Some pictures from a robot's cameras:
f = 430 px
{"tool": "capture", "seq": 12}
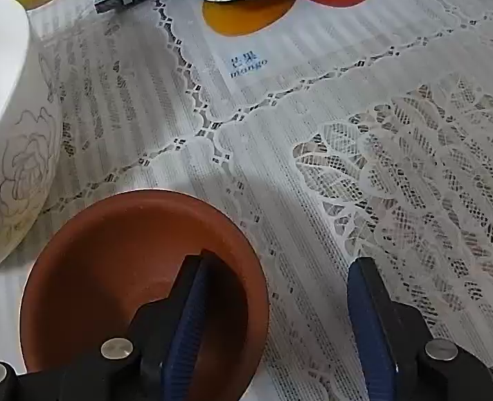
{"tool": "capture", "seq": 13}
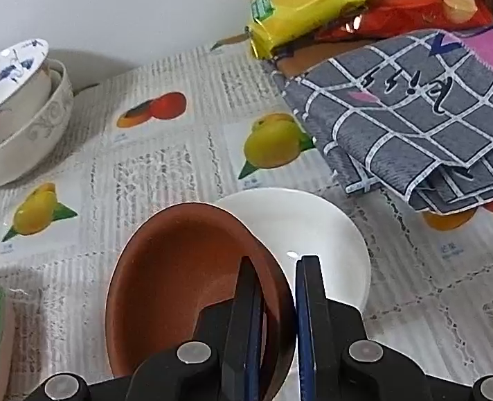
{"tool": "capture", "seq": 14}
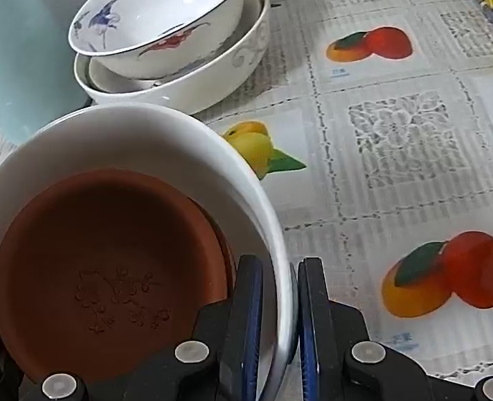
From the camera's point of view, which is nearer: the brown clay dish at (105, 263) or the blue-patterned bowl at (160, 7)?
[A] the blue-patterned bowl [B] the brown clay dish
[B] the brown clay dish

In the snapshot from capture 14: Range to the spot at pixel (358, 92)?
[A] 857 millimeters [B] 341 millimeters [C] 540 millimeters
[B] 341 millimeters

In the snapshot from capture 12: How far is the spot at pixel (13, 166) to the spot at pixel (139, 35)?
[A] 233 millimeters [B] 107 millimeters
[B] 107 millimeters

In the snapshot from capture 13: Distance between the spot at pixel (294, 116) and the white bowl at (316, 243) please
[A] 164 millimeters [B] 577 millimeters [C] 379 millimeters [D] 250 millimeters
[A] 164 millimeters

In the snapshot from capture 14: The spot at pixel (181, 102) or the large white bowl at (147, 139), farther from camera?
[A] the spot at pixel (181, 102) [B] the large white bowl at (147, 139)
[A] the spot at pixel (181, 102)

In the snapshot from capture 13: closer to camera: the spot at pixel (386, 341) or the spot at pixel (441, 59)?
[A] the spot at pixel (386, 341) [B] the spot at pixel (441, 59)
[A] the spot at pixel (386, 341)

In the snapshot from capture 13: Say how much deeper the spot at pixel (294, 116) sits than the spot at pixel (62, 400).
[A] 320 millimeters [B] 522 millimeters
[A] 320 millimeters

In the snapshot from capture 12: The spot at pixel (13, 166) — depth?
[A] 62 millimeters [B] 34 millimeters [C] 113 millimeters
[C] 113 millimeters

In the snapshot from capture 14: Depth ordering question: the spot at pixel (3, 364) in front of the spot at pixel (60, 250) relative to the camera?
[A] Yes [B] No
[A] Yes

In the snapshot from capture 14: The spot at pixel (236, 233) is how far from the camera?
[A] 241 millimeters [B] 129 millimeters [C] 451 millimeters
[B] 129 millimeters

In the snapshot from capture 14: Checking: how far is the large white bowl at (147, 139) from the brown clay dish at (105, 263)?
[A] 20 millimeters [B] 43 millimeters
[B] 43 millimeters

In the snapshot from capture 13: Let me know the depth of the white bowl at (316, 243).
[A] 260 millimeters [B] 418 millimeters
[A] 260 millimeters

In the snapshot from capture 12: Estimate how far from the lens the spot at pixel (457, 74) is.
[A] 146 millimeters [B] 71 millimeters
[A] 146 millimeters

